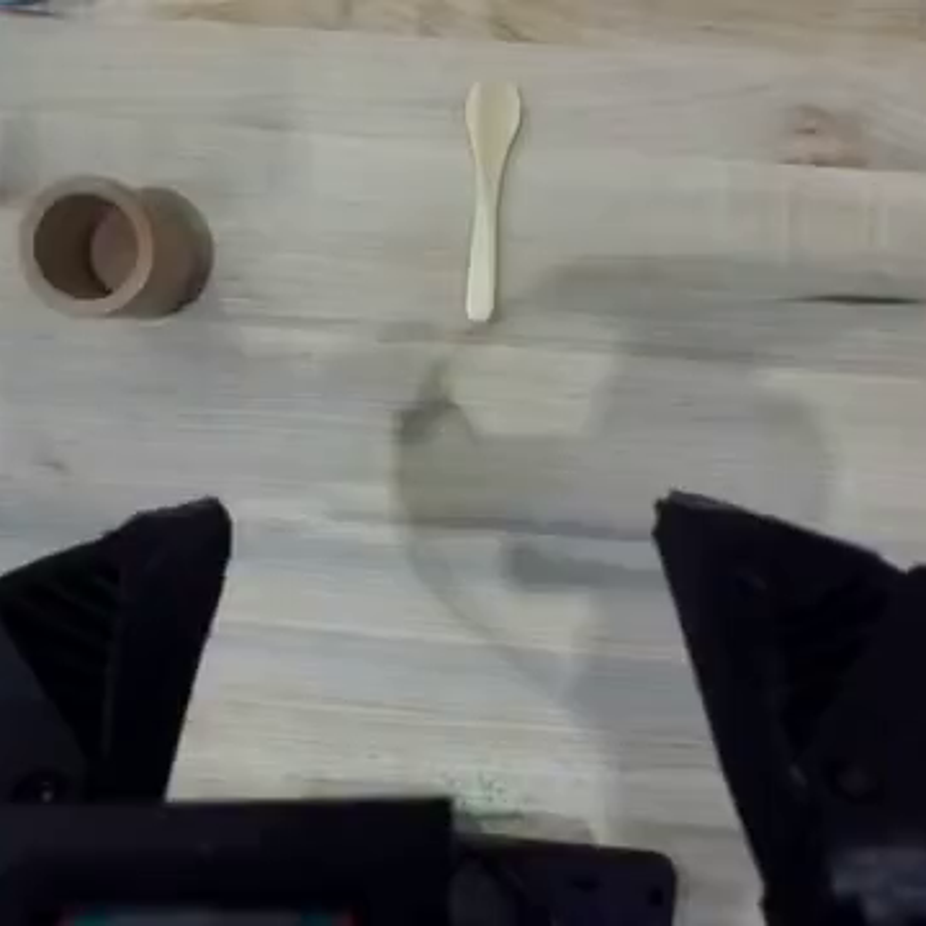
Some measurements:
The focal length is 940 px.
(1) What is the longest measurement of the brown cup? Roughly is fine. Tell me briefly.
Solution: Best guess, 8 centimeters.
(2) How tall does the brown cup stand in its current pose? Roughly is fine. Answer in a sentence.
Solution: It's 6 centimeters tall.
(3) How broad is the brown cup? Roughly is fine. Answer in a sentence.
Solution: I'd estimate 5 centimeters.
